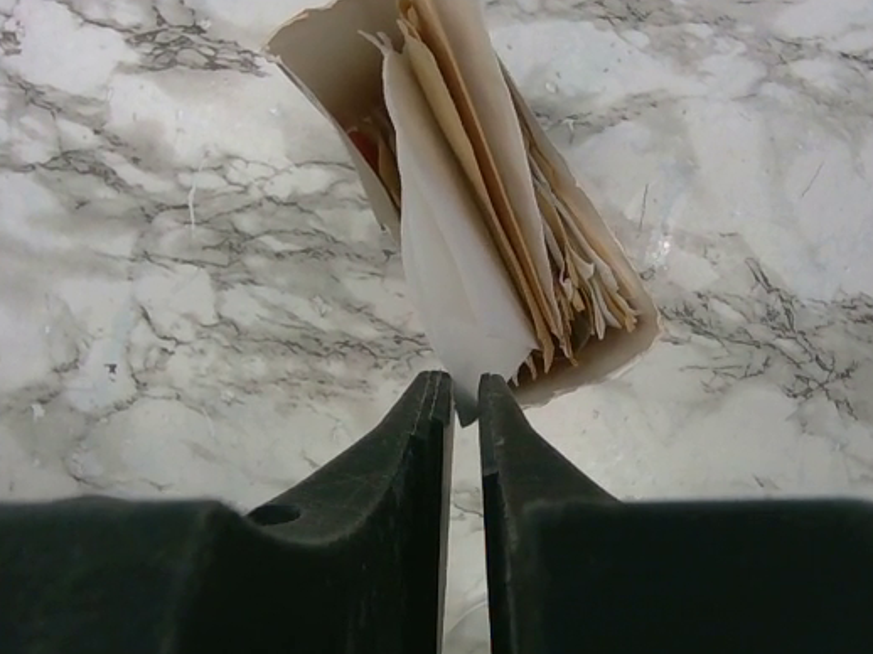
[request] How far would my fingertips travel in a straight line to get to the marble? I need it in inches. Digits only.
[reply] 10.1
